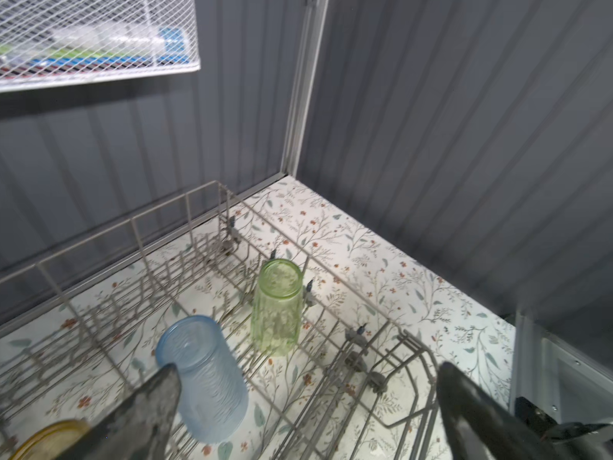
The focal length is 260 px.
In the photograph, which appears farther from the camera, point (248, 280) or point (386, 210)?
point (386, 210)

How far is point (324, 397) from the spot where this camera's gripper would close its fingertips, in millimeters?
386

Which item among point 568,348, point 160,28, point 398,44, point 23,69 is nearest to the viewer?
point 23,69

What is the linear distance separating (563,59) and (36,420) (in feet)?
2.956

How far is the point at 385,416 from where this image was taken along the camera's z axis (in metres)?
0.420

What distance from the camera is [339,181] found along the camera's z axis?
771mm

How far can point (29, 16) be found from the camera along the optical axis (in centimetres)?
22.0

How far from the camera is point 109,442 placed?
0.063 metres

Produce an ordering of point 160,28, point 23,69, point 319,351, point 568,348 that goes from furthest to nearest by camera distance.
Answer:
point 568,348, point 319,351, point 160,28, point 23,69

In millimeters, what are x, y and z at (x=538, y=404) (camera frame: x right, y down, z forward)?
(442, 310, 488)

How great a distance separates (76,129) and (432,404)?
22.61 inches

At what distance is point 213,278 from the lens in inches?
20.60

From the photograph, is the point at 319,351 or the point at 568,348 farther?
the point at 568,348

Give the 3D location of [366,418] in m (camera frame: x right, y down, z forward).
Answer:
(0.097, 0.282, 0.413)

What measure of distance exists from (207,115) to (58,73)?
11.98 inches

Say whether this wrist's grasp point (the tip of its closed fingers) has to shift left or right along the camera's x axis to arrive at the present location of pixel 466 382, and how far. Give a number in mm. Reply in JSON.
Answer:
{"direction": "right", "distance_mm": 50}

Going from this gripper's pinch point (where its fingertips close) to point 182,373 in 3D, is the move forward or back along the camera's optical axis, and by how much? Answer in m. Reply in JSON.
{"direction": "forward", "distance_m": 0.153}

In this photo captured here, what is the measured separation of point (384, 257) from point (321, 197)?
0.824 feet

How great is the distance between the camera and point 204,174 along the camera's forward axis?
1.938ft

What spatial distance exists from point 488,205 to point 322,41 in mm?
521

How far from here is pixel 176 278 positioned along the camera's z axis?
1.638 feet

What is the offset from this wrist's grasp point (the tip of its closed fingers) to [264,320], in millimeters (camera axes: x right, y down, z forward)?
(-58, 66, 259)

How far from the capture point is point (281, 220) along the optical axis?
26.58 inches

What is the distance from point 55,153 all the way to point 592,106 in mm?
812

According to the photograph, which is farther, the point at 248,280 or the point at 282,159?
the point at 282,159

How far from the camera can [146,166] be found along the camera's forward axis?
47.0 cm

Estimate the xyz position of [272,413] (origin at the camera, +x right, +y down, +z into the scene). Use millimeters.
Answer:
(-52, 261, 393)
